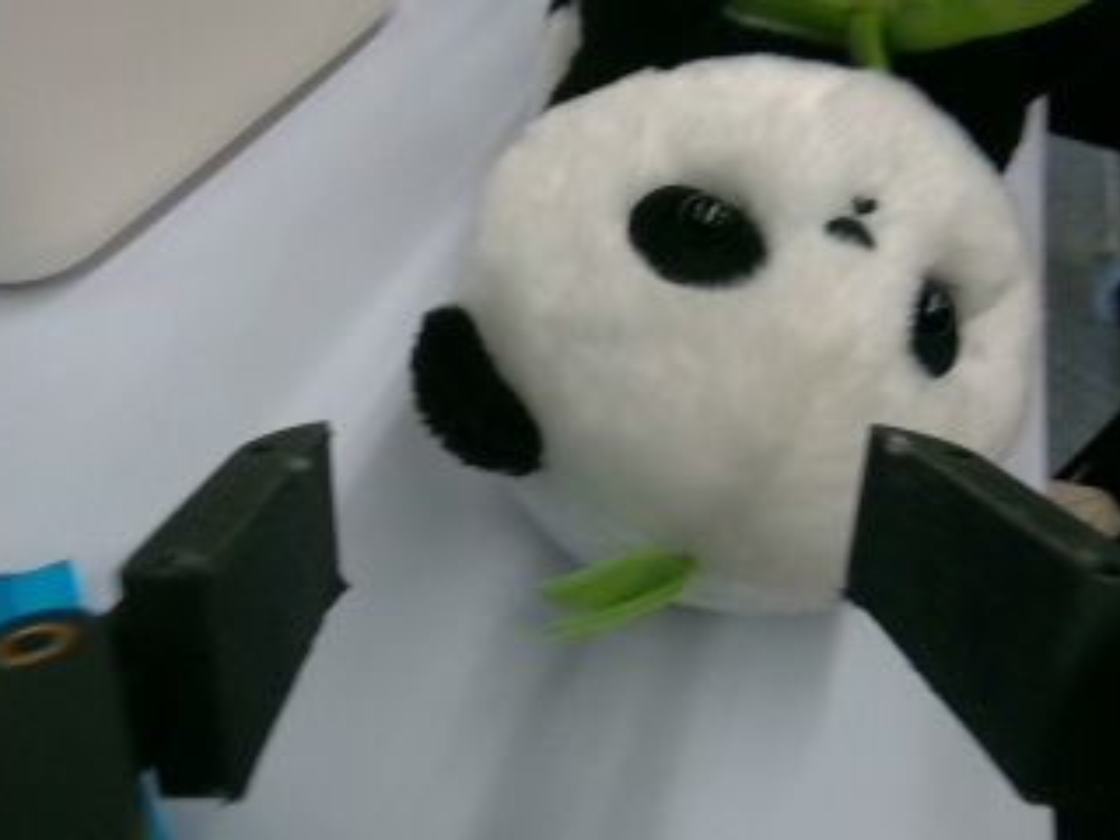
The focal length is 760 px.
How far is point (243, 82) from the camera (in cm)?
28.4
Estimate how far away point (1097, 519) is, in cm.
36.3
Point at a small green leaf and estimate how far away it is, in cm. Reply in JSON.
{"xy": [624, 586], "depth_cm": 15.1}
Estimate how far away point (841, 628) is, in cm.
20.7
